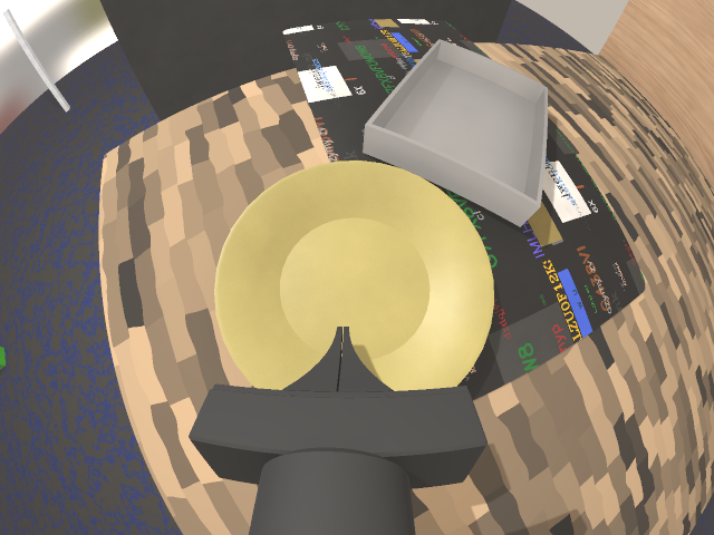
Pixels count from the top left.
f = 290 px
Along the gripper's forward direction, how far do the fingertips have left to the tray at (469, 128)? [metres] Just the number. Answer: 0.141
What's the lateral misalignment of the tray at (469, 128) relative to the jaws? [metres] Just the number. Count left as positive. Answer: -0.111
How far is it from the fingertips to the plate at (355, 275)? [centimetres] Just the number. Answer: 3.8
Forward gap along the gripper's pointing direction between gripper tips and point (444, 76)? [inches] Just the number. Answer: 8.1
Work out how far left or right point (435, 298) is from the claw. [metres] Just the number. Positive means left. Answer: -0.055
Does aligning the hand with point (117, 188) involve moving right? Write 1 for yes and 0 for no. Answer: 0
